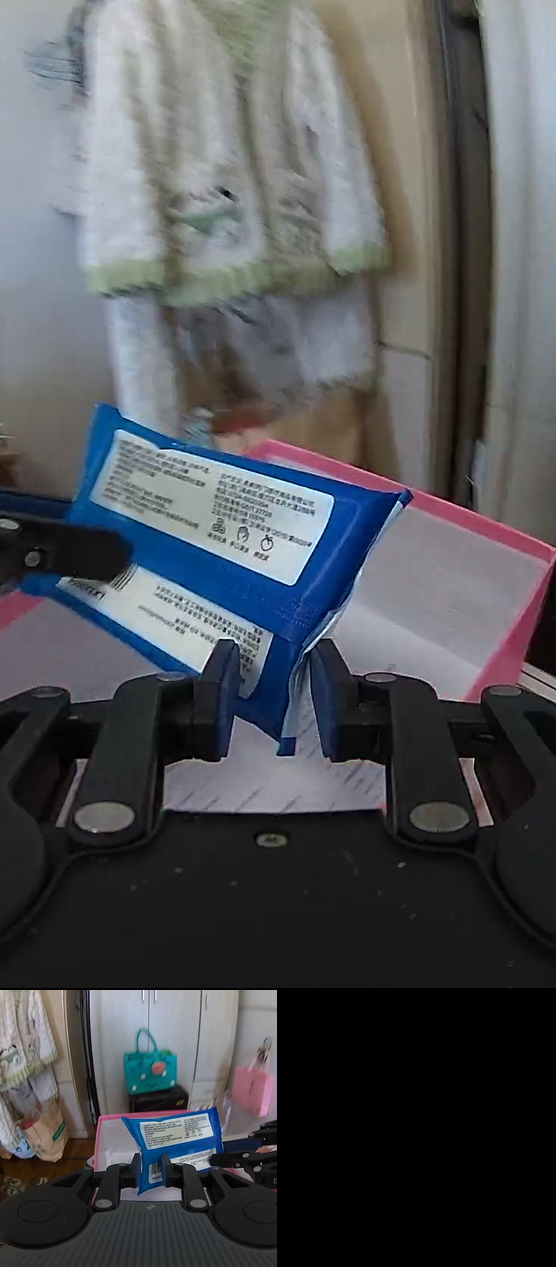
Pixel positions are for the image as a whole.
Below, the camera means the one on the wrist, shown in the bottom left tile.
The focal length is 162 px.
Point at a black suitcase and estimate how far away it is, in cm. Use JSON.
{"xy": [160, 1101], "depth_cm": 90.9}
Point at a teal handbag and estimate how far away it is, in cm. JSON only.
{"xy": [150, 1072], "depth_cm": 84.6}
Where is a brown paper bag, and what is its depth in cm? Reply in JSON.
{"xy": [45, 1137], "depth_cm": 82.8}
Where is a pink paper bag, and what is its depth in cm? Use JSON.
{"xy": [251, 1092], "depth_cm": 88.9}
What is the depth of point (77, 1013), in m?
0.899
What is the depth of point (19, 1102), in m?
0.989
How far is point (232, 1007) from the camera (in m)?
0.861
